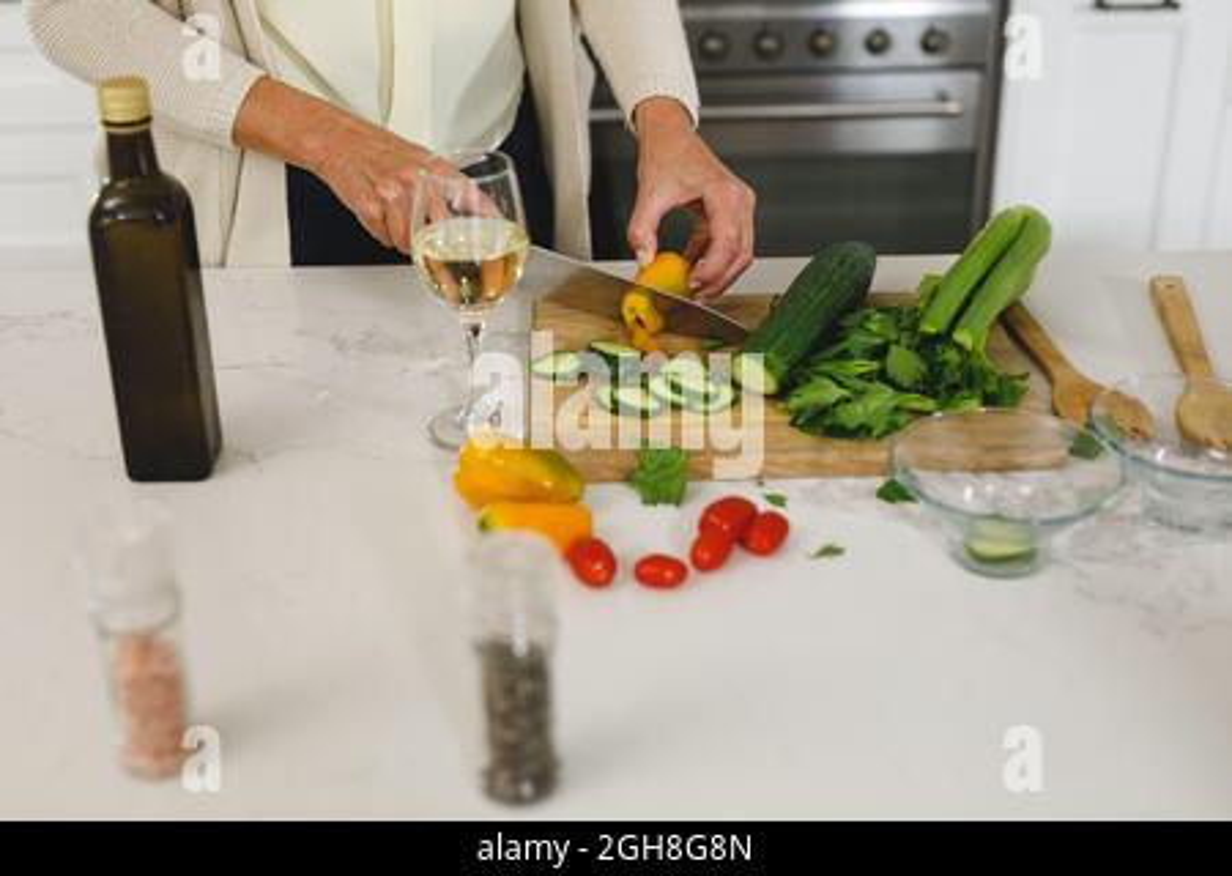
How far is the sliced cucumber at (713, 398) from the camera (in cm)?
124.8
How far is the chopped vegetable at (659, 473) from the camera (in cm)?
114.9
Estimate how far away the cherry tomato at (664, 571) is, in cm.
103.6
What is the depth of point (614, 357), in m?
1.33
